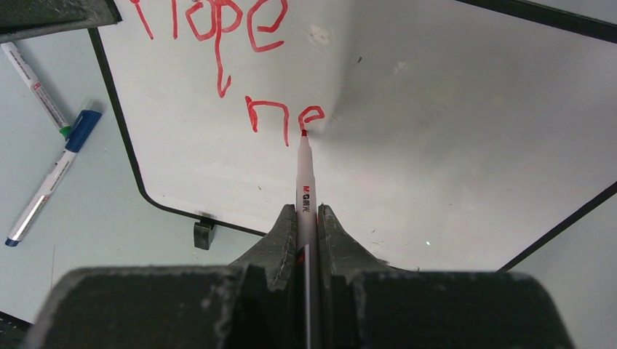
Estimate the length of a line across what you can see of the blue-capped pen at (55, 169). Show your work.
Physical size ≈ 14.2 cm
Edges: (8, 246), (92, 111)
Size in the image = √((92 - 8)² + (246 - 111)²) = 159 px
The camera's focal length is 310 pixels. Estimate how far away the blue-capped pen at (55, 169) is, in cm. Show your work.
Depth = focal length · physical size / size in the image = 310 · 14.2 / 159 = 27.7 cm
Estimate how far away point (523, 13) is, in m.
0.124
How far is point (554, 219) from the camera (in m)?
0.195
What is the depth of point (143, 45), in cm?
16.6
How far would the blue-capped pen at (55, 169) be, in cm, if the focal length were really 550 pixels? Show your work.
Depth = focal length · physical size / size in the image = 550 · 14.2 / 159 = 49.1 cm
